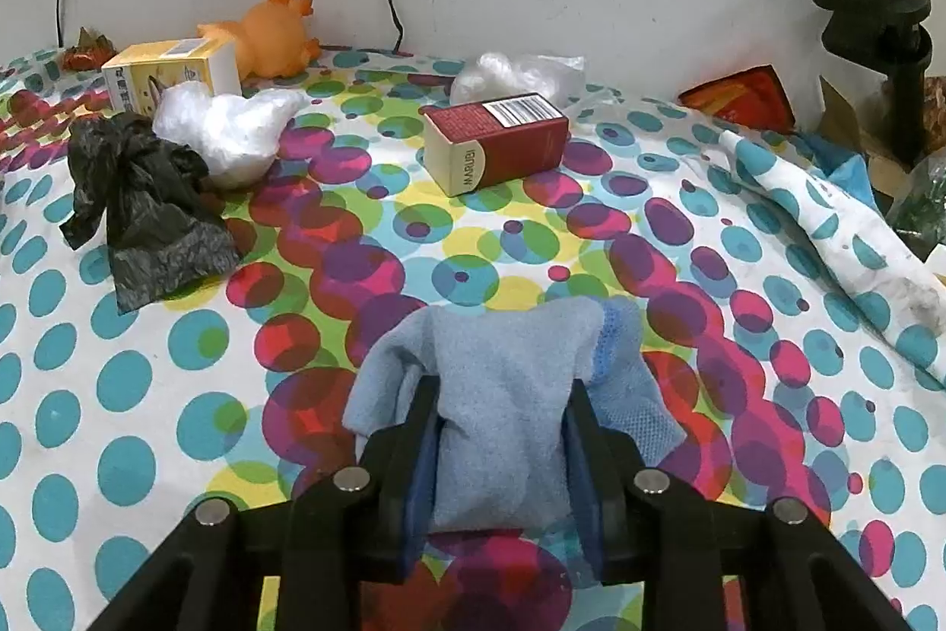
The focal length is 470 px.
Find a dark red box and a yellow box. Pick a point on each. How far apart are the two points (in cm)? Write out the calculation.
Dark red box: at (497, 145), depth: about 19.7 cm
Yellow box: at (163, 72), depth: about 18.4 cm
Offset in the image plane: about 18.3 cm
Depth offset = 19.7 - 18.4 = 1.3 cm
Straight-line distance = sqrt(offset in the image plane^2 + depth offset^2) = sqrt(18.3^2 + 1.3^2) = 18.3 cm
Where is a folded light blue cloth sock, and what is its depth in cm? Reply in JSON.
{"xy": [507, 393], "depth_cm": 10.4}
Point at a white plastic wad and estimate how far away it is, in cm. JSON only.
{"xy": [233, 129], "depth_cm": 16.9}
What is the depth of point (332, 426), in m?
0.13
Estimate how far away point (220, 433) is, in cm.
11.8
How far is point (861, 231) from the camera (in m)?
0.18
